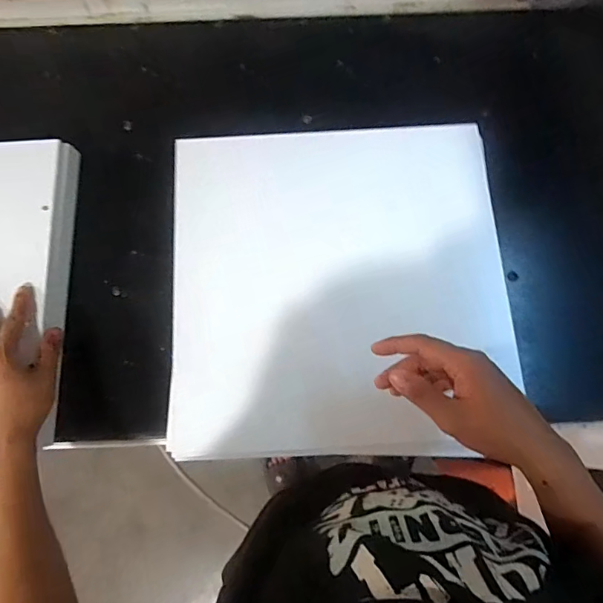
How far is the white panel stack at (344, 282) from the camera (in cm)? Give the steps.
Edges: (172, 295), (508, 295)
Actual size: about 40.5 cm
Size in pixels = 508 - 172 = 336 px
Focal length: about 470 px
Distance from the camera = focal length * actual size / size in pixels = 470 * 40.5 / 336 = 56.7 cm
